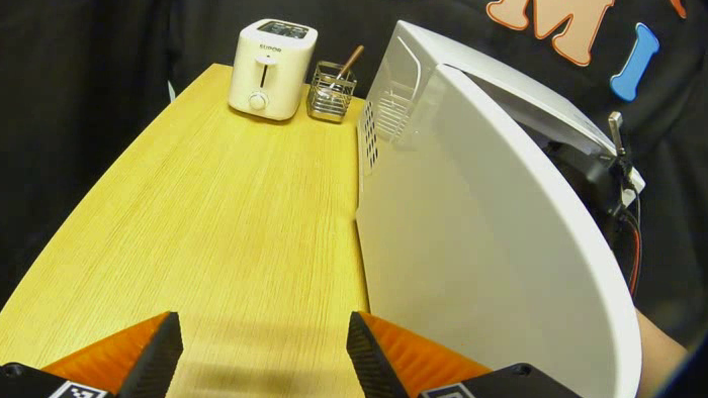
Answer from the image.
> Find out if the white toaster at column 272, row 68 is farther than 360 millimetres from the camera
Yep.
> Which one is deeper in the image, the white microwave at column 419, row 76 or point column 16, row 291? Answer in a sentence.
As for point column 16, row 291 and the white microwave at column 419, row 76, the farther away is the white microwave at column 419, row 76.
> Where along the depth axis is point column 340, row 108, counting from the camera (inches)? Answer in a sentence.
The camera is separated from point column 340, row 108 by 24.2 inches.
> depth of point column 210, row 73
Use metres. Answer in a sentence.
From the lens, point column 210, row 73 is about 0.613 metres away.
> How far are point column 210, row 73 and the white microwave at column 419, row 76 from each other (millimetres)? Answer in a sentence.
Measured in 3D, the distance from point column 210, row 73 to the white microwave at column 419, row 76 is 506 millimetres.
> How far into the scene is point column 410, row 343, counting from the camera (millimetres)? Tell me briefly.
The depth of point column 410, row 343 is 119 millimetres.
